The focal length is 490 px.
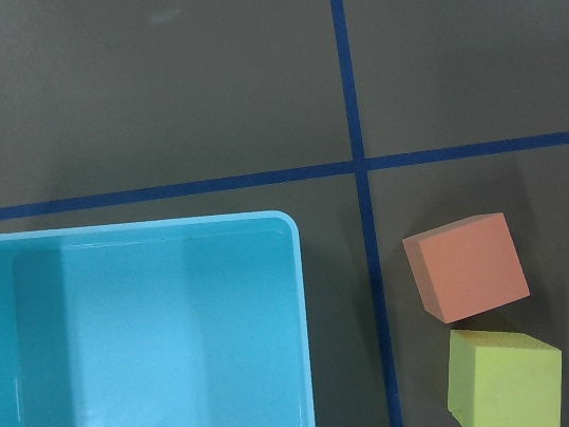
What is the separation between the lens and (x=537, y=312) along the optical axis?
1.279ft

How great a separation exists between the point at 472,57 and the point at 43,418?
0.453 metres

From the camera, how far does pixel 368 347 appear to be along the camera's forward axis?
0.394m

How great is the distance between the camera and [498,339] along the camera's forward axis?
36.1cm

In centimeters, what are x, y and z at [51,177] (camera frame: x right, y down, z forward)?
(-19.0, -3.0, 40.7)

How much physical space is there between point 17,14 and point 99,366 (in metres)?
0.295

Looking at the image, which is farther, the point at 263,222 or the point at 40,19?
the point at 40,19

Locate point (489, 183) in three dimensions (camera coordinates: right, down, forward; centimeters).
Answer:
(16.7, -2.5, 39.4)

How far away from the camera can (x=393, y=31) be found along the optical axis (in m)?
0.400

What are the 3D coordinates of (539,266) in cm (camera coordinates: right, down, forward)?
(20.8, 4.3, 39.1)

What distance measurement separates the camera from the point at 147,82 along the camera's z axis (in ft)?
1.332

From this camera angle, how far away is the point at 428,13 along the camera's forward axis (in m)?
0.399

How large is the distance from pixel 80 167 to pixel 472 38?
338mm

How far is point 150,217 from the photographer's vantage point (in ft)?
1.323

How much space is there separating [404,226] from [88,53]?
0.295 metres

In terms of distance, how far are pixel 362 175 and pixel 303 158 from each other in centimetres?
5.0

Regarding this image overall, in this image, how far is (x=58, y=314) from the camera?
0.401 metres

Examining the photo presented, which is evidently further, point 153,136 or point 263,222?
point 153,136

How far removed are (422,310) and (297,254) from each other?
151 mm

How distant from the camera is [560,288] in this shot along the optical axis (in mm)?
390

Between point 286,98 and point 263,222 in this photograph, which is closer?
point 263,222
